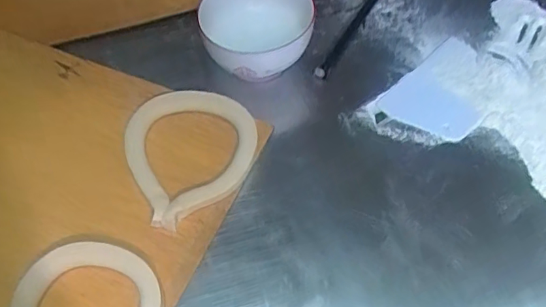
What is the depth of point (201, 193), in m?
0.54
